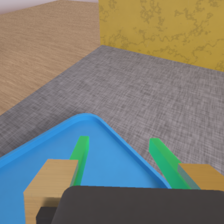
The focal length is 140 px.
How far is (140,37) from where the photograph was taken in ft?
1.617

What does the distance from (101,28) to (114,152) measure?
1.594 feet

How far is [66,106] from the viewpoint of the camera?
33.6cm

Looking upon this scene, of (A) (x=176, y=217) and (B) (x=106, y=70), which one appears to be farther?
(B) (x=106, y=70)

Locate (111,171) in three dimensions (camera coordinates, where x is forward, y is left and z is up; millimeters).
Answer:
(238, 1, -97)

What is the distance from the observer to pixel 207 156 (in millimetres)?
263

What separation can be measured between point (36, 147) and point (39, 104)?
12.3 cm

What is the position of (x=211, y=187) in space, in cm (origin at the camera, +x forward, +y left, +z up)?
(7.8, -5.0, -3.8)

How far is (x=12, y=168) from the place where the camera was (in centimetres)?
23.6

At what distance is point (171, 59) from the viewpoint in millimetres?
493

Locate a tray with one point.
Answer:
(10, 175)

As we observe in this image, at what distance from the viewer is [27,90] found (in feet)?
4.555

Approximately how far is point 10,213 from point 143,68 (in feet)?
1.482

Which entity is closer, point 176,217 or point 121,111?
point 176,217

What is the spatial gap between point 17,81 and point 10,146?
5.067 feet

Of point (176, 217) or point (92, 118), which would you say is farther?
point (92, 118)

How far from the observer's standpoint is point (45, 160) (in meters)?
0.247

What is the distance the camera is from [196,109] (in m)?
0.337
